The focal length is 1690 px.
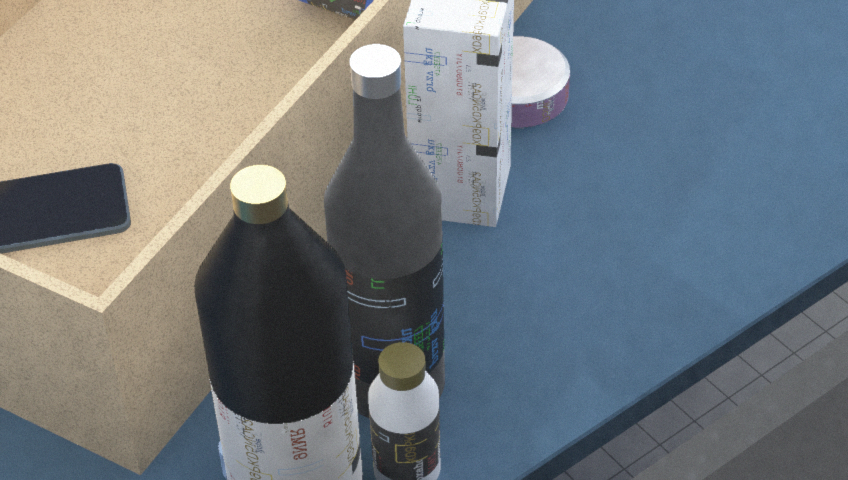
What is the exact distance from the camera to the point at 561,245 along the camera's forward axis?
131.4 cm

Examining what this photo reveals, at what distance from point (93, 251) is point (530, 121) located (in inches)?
14.56

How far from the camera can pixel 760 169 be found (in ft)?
4.489

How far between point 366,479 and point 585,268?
0.254 meters

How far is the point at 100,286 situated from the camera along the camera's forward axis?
1291 millimetres

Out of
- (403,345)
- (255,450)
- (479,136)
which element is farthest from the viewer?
(479,136)

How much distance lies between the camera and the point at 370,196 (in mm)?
1054

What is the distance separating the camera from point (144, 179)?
4.497ft

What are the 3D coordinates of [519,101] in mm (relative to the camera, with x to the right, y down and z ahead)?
(78, -113, 1383)

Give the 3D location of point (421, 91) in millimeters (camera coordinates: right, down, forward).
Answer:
(-2, -109, 1241)

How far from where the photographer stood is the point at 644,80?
144.6 cm

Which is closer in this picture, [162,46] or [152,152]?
[152,152]

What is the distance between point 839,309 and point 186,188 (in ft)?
3.553

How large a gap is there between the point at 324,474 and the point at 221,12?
1.946 ft

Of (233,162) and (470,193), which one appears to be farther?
(470,193)

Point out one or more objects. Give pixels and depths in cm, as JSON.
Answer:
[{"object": "box", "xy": [461, 100], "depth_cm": 124.0}]

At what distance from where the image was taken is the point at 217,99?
56.55 inches

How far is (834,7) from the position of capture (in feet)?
4.951
